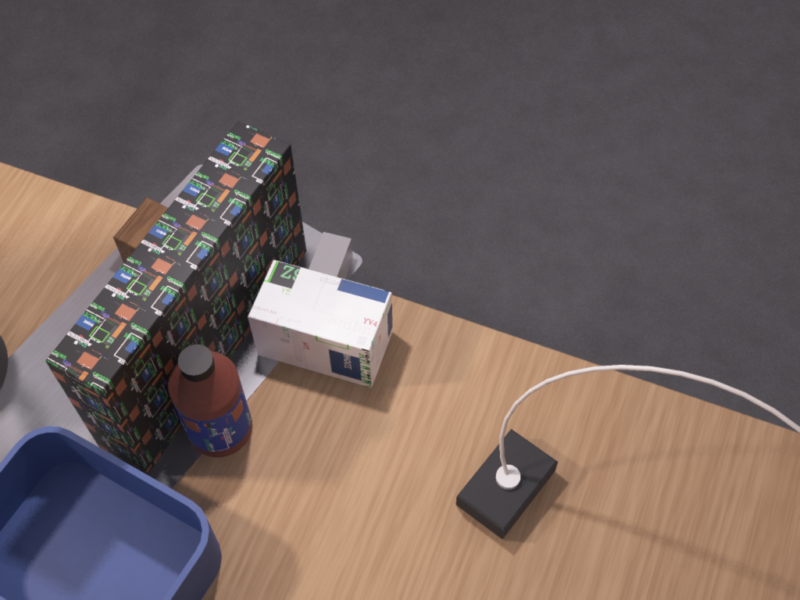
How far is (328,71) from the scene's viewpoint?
7.920 ft

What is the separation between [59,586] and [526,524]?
1.407 feet

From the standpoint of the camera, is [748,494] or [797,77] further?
[797,77]

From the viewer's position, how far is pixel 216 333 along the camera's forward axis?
1.052 metres

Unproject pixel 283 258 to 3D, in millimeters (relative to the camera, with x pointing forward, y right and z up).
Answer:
(1125, -120, 42)

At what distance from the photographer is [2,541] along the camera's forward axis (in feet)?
3.328

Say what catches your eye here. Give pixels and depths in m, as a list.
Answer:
- box (322,323): 1.041 m

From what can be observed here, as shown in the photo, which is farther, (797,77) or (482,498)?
(797,77)

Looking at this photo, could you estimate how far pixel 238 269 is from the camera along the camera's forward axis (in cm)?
103.5

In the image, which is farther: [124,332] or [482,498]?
[482,498]

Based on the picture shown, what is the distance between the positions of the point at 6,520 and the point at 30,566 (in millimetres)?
51

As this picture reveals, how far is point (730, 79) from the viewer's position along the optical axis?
2393mm

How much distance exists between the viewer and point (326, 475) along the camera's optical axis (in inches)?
41.31

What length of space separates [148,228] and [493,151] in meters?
1.282

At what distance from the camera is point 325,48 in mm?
2449

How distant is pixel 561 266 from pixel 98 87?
1.080 meters

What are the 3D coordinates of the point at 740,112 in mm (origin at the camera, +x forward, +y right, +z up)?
(2346, 727, 401)

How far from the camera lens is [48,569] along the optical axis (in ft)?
3.283
